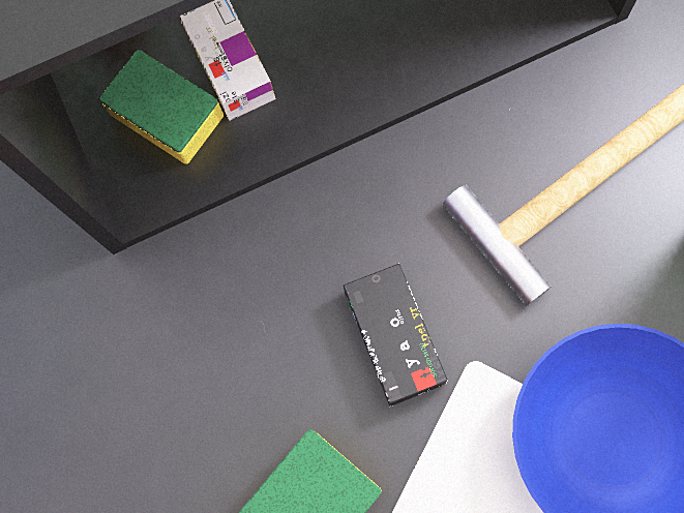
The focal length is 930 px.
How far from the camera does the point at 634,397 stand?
0.742 metres

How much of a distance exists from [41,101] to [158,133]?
97 millimetres

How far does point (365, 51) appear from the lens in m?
0.819

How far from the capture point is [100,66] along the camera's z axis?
0.827m

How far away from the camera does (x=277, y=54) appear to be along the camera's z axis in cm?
82.2

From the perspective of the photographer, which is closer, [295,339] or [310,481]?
[310,481]

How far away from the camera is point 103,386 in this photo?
30.39 inches

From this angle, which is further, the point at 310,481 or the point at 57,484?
the point at 57,484

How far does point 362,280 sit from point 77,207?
0.751 ft

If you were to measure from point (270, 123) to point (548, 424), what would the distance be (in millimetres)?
343

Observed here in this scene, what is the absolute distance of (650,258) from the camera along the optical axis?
0.775 m

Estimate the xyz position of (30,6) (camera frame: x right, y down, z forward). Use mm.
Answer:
(-167, -134, 499)

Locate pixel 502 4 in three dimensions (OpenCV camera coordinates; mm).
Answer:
(143, -225, 823)

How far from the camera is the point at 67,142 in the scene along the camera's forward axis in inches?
29.54

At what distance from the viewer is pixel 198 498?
747 mm

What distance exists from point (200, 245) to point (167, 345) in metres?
0.089
